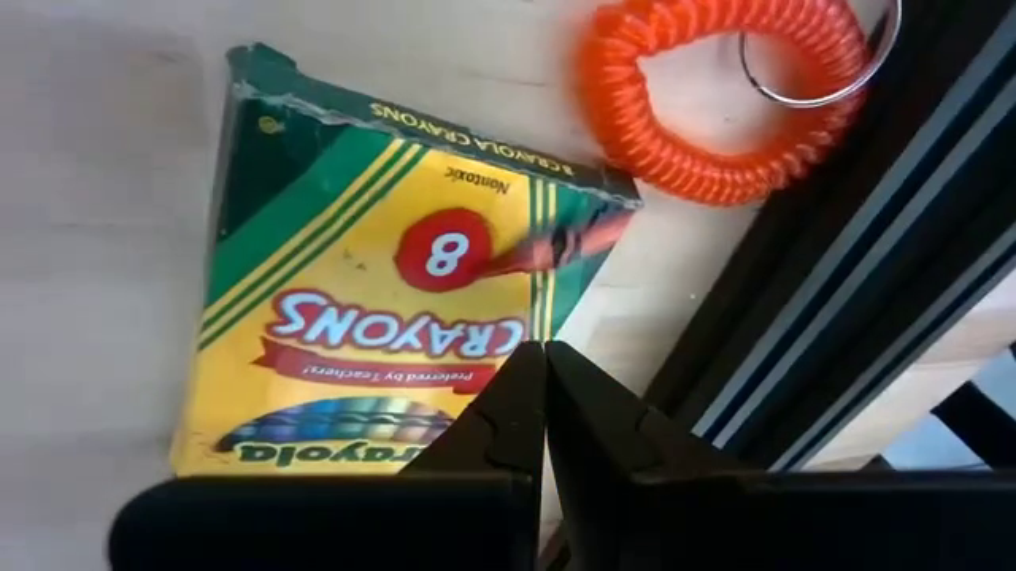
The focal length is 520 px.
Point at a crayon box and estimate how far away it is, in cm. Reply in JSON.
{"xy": [381, 286], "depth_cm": 9.2}
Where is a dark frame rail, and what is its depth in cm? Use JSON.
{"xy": [858, 238], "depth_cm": 11.1}
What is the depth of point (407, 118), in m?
0.08
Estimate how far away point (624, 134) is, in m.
0.09
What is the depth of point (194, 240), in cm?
9.1
